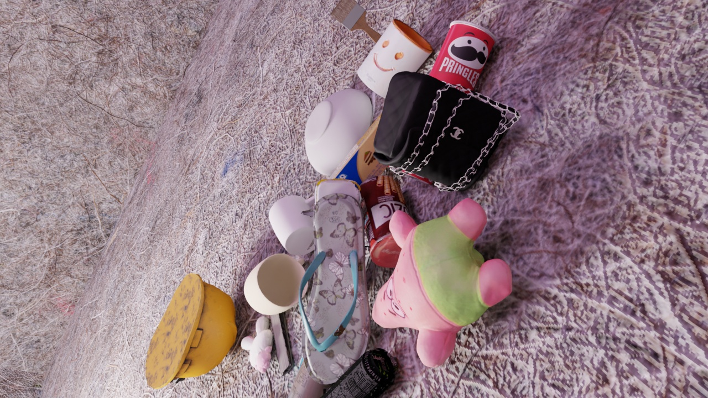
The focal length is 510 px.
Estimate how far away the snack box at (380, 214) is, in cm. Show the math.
Edge pixels: (380, 175), (393, 267)
Physical size ≈ 13.4 cm
Apparent size = sqrt((393 - 380)^2 + (267 - 175)^2) = 93 px
Distance = focal length * physical size / apparent size = 510 * 13.4 / 93 = 73.5 cm
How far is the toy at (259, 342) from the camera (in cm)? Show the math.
Edge pixels: (264, 316), (255, 369)
Physical size ≈ 10.1 cm
Apparent size = sqrt((264 - 255)^2 + (369 - 316)^2) = 54 px
Distance = focal length * physical size / apparent size = 510 * 10.1 / 54 = 95.4 cm
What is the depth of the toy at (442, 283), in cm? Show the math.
Edge pixels: (441, 216), (441, 364)
Physical size ≈ 17.8 cm
Apparent size = 364 - 216 = 148 px
Distance = focal length * physical size / apparent size = 510 * 17.8 / 148 = 61.3 cm
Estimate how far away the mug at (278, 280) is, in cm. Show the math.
Edge pixels: (276, 253), (275, 314)
Physical size ≈ 11.0 cm
Apparent size = sqrt((276 - 275)^2 + (314 - 253)^2) = 61 px
Distance = focal length * physical size / apparent size = 510 * 11.0 / 61 = 92.0 cm
